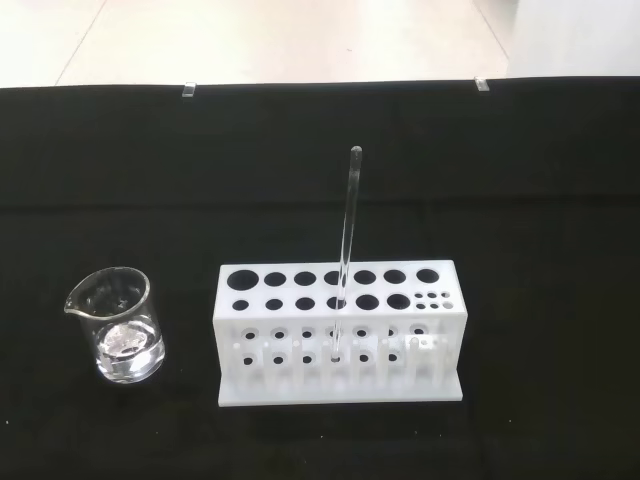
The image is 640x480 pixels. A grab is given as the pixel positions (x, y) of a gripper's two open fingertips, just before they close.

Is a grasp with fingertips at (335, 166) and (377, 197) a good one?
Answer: Yes

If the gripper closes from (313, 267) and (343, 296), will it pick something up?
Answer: No

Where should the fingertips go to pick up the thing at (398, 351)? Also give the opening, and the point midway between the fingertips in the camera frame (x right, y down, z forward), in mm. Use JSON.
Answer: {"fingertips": [[341, 172], [343, 193]], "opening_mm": 27, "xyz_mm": [15, -45, 478]}

